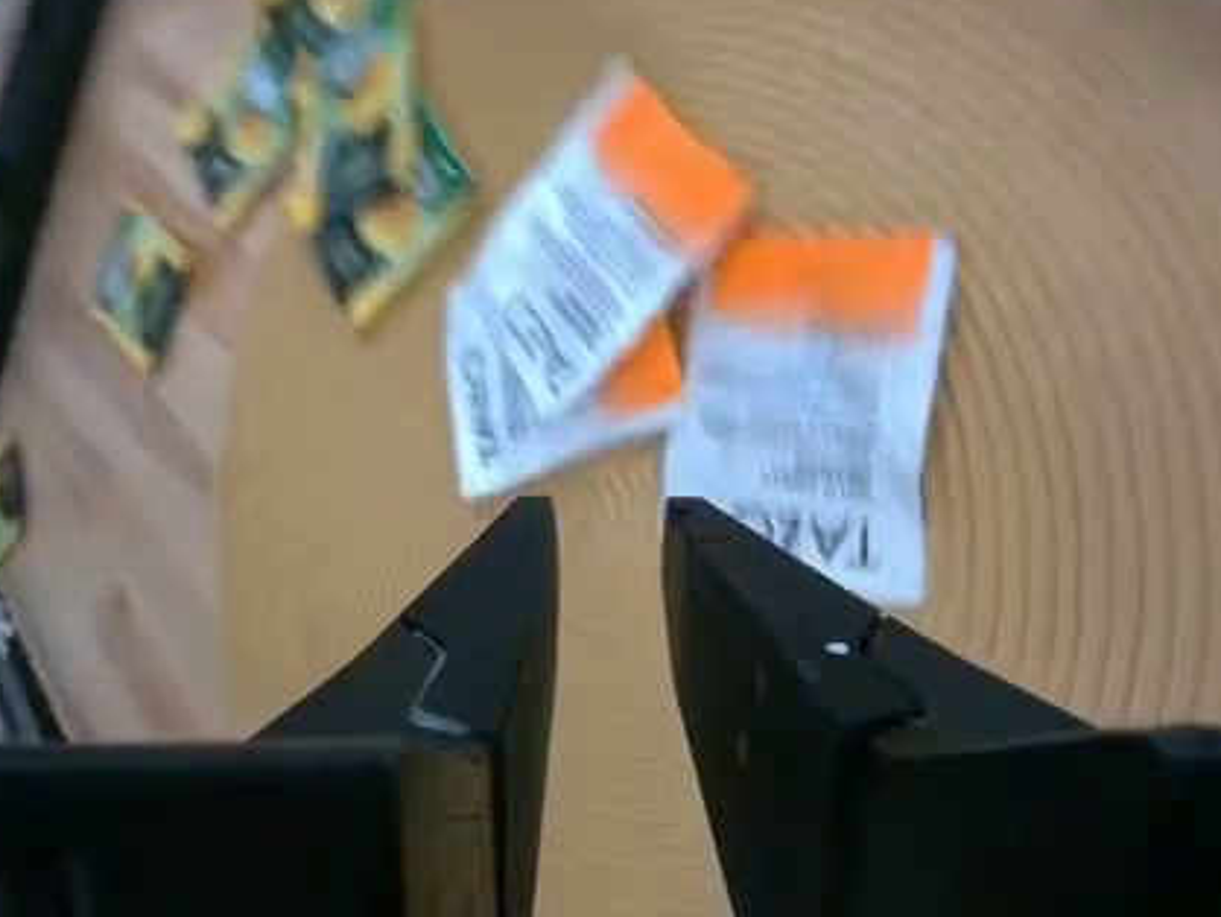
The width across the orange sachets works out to 0.08 metres.
